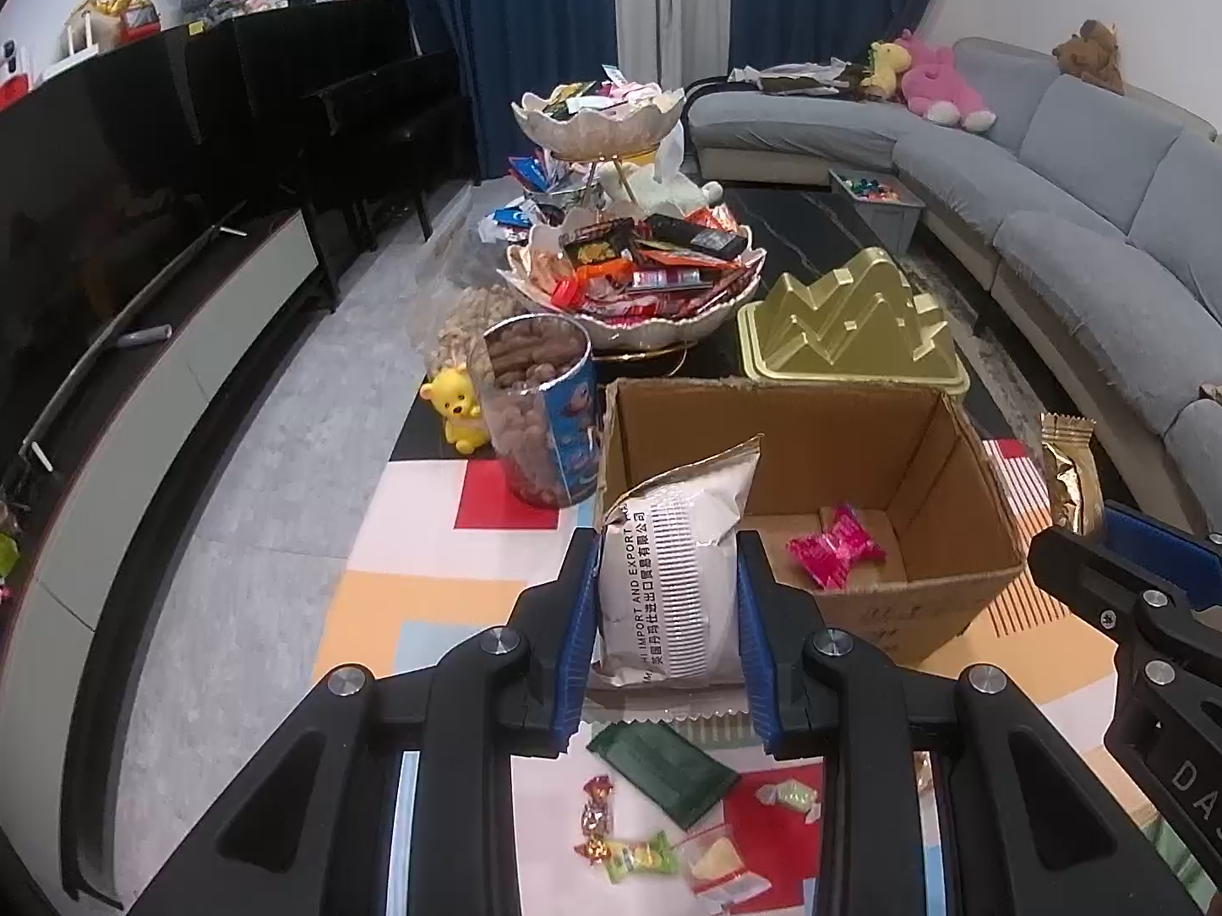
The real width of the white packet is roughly twenty-eight millimetres.
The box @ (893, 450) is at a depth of three hundred seventy millimetres.
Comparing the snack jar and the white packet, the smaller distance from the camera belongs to the white packet.
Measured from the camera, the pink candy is three hundred sixty-three millimetres away.
